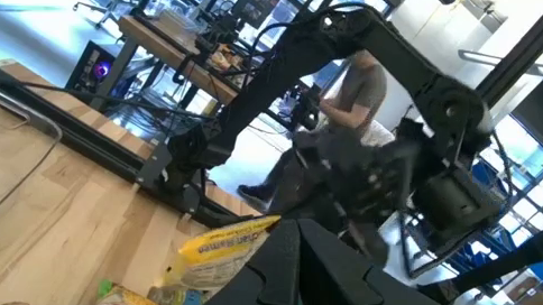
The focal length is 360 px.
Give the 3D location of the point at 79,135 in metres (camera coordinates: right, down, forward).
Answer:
(-0.358, -0.032, 0.672)

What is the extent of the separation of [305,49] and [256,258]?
0.495 m

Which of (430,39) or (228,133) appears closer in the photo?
(228,133)

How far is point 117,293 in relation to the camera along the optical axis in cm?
39.3

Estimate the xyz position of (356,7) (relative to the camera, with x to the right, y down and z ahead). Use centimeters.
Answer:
(12.0, -20.6, 52.8)

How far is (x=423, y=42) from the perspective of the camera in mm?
4355

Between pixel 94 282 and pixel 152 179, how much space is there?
0.255 m

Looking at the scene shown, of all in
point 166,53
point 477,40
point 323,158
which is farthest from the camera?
point 477,40

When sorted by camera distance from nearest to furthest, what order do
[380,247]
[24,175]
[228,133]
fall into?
[380,247]
[24,175]
[228,133]

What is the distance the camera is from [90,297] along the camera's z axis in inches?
16.21

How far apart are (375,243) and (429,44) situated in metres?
4.567

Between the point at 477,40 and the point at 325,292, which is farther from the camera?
the point at 477,40

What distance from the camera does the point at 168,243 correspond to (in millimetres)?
584

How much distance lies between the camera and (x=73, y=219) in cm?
49.9

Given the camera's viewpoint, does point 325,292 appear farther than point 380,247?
No

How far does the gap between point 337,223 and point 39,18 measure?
4016mm

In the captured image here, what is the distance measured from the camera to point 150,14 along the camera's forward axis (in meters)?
2.102

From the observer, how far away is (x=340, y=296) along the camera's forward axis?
64 millimetres

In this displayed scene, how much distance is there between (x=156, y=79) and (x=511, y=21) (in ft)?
11.708

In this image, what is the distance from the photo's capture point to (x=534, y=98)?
460.5 cm

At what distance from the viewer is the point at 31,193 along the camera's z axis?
490 mm

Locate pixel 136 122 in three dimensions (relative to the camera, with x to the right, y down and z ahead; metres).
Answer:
(-0.927, -0.201, 2.490)
